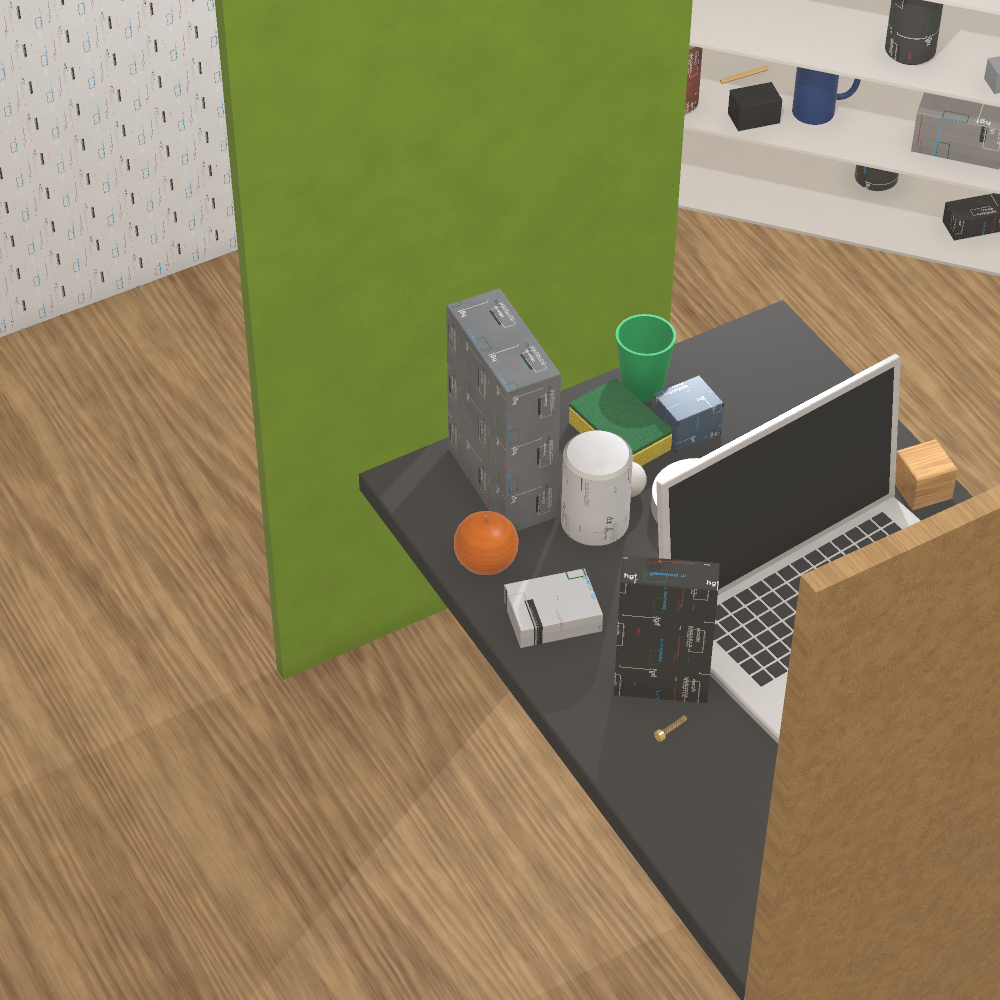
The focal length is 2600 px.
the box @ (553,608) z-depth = 8.9 ft.
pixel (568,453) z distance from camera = 9.0 ft.
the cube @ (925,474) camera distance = 9.2 ft.
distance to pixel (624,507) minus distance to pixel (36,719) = -2.1 ft.
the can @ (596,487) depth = 9.0 ft.
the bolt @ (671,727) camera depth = 8.6 ft.
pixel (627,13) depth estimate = 9.8 ft.
